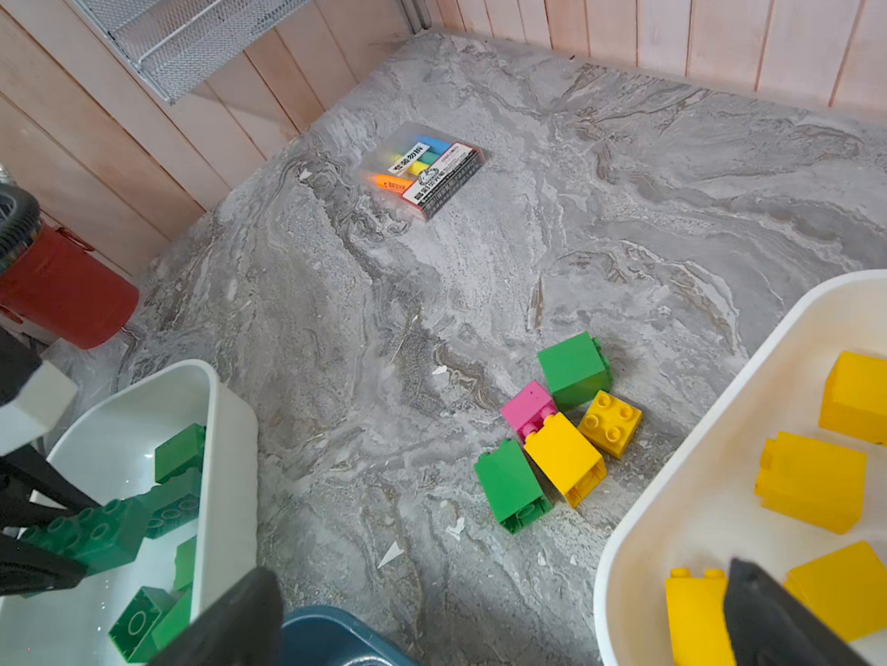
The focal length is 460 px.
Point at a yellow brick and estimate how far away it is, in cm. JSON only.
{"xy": [609, 424], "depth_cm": 30.0}
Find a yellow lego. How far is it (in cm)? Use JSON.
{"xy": [877, 393], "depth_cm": 24.2}
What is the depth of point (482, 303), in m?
0.40
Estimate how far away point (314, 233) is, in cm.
53.4
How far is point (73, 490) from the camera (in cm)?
28.0
